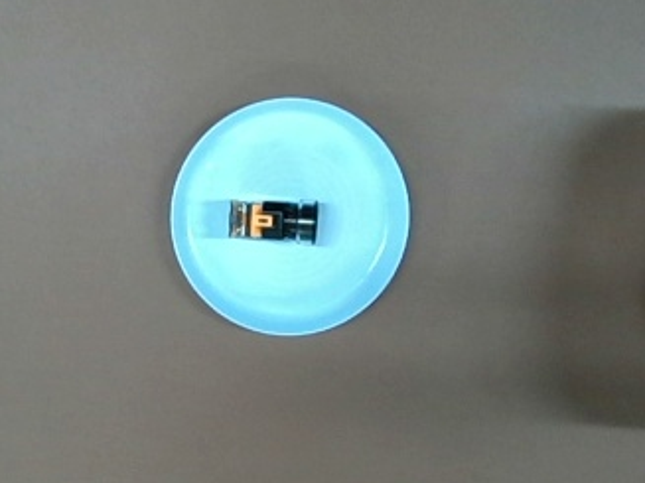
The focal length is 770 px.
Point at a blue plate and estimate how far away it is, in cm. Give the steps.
Pixel: (281, 148)
Edge pixels: (206, 301), (375, 132)
Span in pixels = √((375 - 206)² + (301 - 132)²) = 239 px
Actual span ≈ 18.6 cm
Distance = focal length · actual span / span in pixels = 770 · 18.6 / 239 = 59.9 cm
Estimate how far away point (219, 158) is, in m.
0.603
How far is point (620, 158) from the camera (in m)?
0.605
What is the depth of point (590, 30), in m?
0.594
